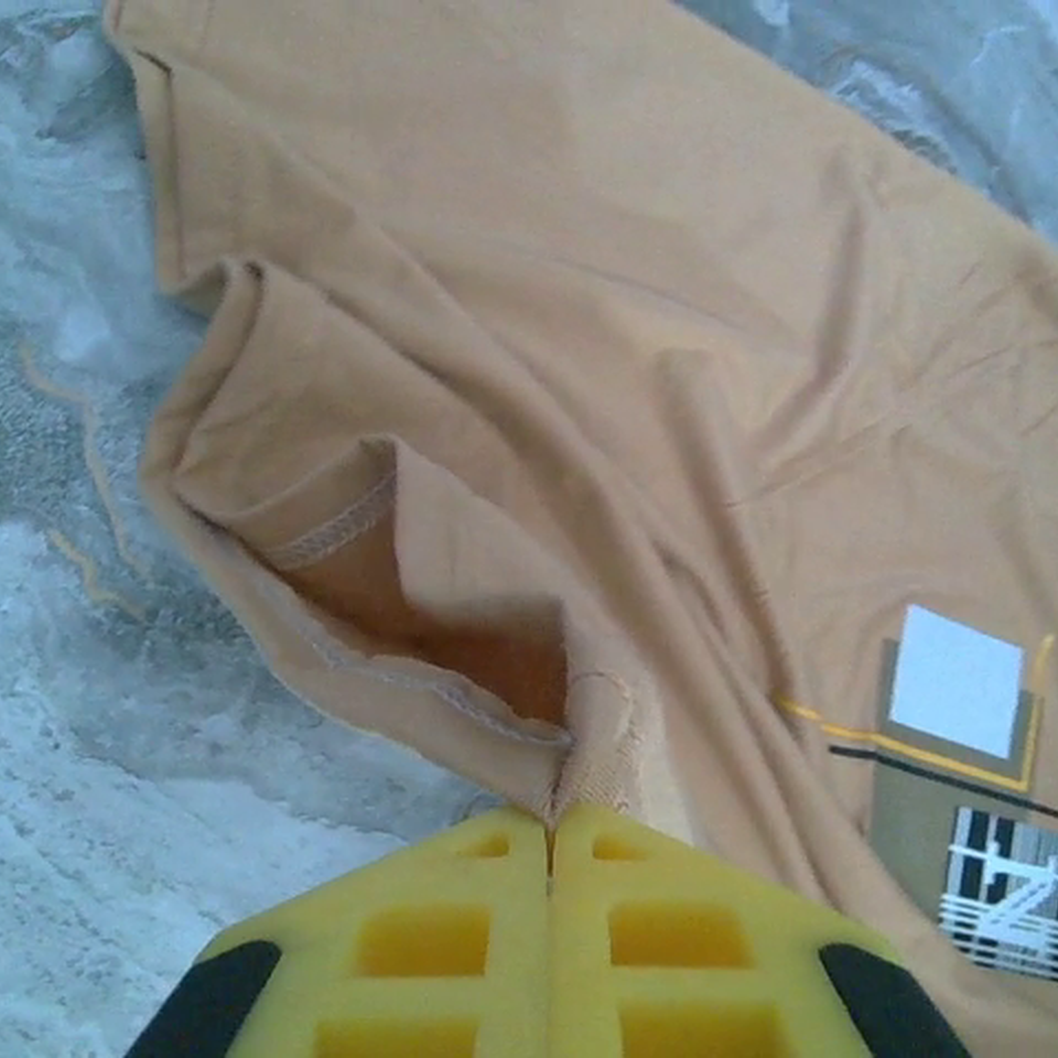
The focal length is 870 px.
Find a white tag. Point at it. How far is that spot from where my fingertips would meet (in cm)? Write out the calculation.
Where the fingertips would meet: at (547, 855), depth ~ 9.3 cm
White tag: at (957, 673), depth ~ 31.5 cm
Ahead = object depth - fingertip depth = 31.5 - 9.3 = 22.2 cm
Right of the fingertips ~ 15.3 cm
Down from the fingertips ~ 1.7 cm
Straight-line distance = sqrt(ahead**2 + right**2 + down**2) = sqrt(22.2**2 + 15.3**2 + 1.7**2) = 27.0 cm
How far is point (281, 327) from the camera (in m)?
0.209
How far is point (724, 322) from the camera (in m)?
0.289
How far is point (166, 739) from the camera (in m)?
0.208
